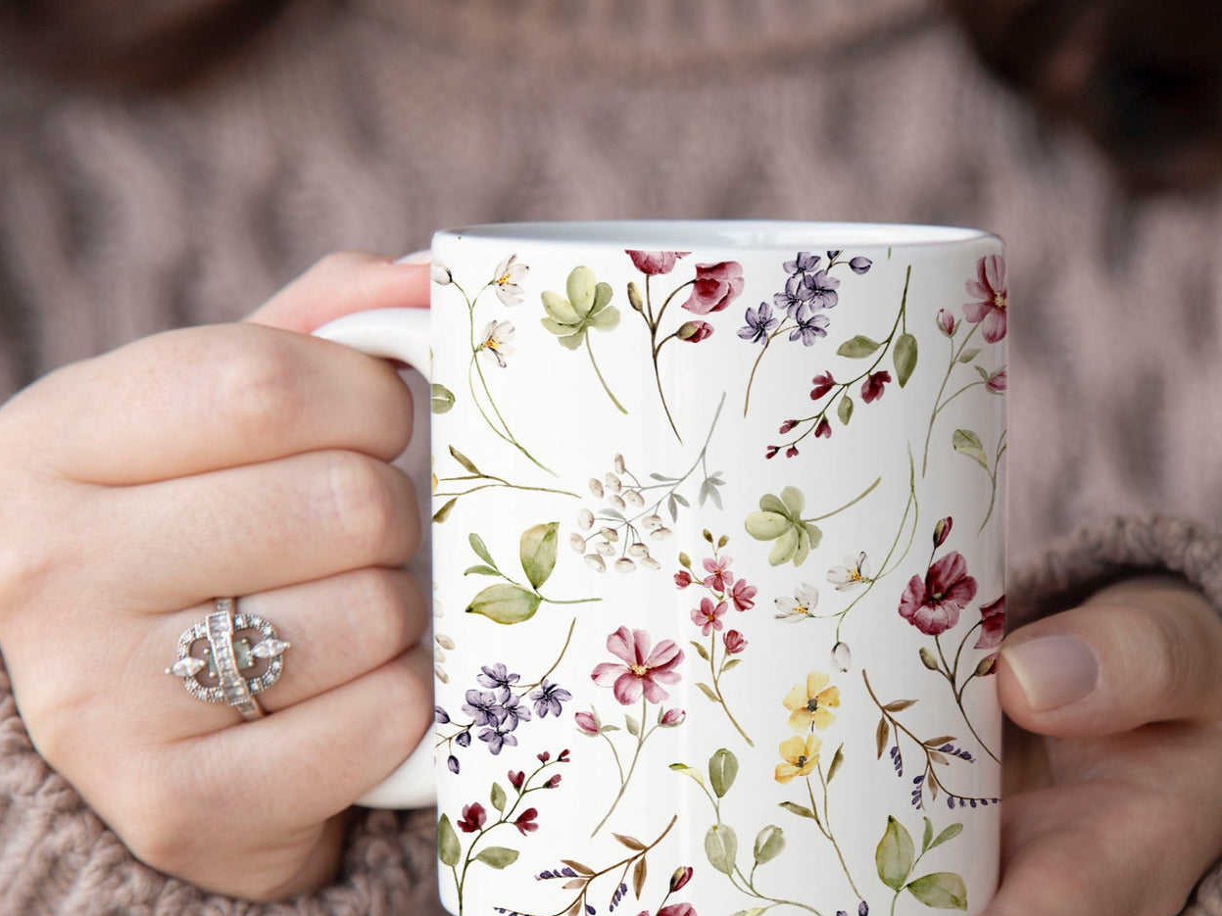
* **range to the ceramic mug @ (x=710, y=578) (centimetres):** 25.5
* **the mug rim depth (from camera) (centimetres):** 30.1
* **the surface at (x=1220, y=694) depth from viewpoint (centimetres):** 32.6
* **depth at the diamond ring (centimetres):** 28.4
* **distance camera to the surface at (x=757, y=717) (centimetres):** 25.7
* **Distance (the diamond ring @ (x=229, y=658), the ceramic mug @ (x=710, y=578)) (centimetres):** 7.5
* **the surface at (x=721, y=730) distance to camera (centimetres):** 25.7
* **distance the surface at (x=721, y=730) to the mug rim @ (x=723, y=232) (centimetres):** 8.4
